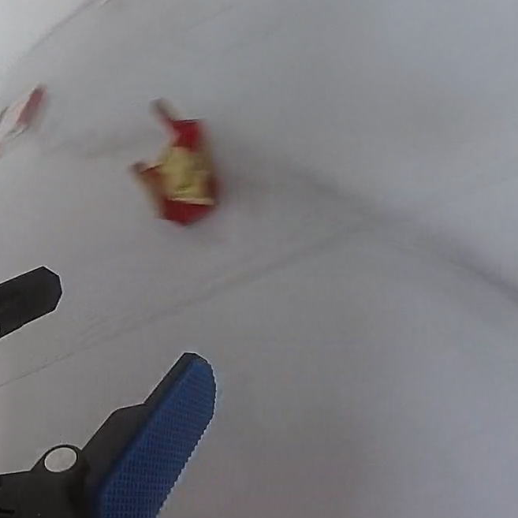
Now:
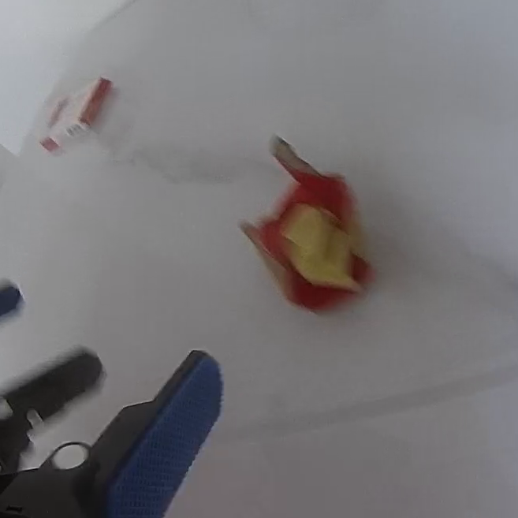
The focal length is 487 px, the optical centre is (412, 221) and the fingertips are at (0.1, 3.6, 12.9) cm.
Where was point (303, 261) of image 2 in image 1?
[170, 186]
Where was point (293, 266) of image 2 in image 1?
[162, 188]
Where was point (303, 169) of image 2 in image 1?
[175, 119]
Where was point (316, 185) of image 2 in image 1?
[182, 128]
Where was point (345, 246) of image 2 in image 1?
[204, 173]
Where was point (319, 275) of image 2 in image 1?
[182, 194]
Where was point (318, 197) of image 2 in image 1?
[183, 139]
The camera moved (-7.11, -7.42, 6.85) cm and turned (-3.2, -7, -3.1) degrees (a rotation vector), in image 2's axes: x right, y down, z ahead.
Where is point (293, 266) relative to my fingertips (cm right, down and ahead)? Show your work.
Match in image 1: (162, 188)
Lens distortion: large, but it mostly cancels out here
Without the rotation = (162, 188) rotated by (3.2, 7, 3.1) degrees = (235, 152)
Parallax in y = 152 - 266 = -114 px
Pixels from centre = 152 - 221 = -69 px
Depth = (focal length · move down - pixels from centre · move ahead) / parallax = (487 · (-7.42) - (-69) · 6.85) / (-114) = (-3613.54 - (-472.65)) / (-114) = -3140.89 / (-114) = 27.6 cm
Right of the camera = (x - centre x) · depth / focal length = (293 - 412) · 27.6 / 487 = -6.7 cm
Down from the camera = (y - centre y) · depth / focal length = (266 - 221) · 27.6 / 487 = 2.6 cm
Offset = (right, down, depth) - fingertips = (-6.7, 2.6, 27.6) - (0.1, 3.6, 12.9) = (-6.8, -1.0, 14.7) cm
Is that point where the fingertips would close? no
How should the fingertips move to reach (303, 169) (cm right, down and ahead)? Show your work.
Match in image 1: (175, 119)
Lens distortion: too large to triangulate
Depth by eye ≈ 28.8 cm
Right of the camera ≈ -6.6 cm
Down from the camera ≈ -3.1 cm
Offset = (right, down, depth) - fingertips = (-6.6, -3.1, 28.8) - (0.1, 3.6, 12.9) = (-6.7, -6.7, 15.9) cm
Is that point where the fingertips would close? no
